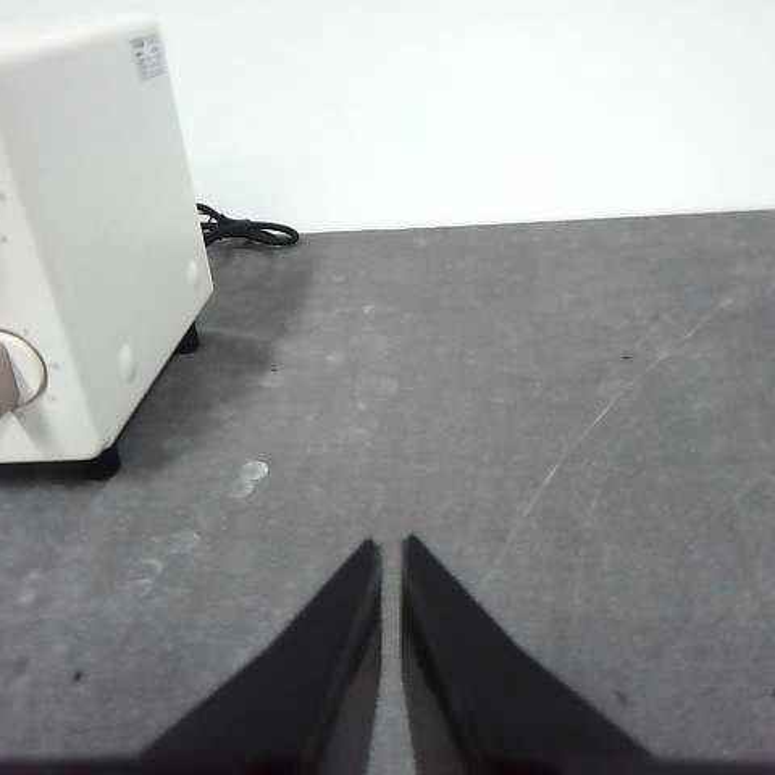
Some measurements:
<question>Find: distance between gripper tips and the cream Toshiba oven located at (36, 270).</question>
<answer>24.1 cm</answer>
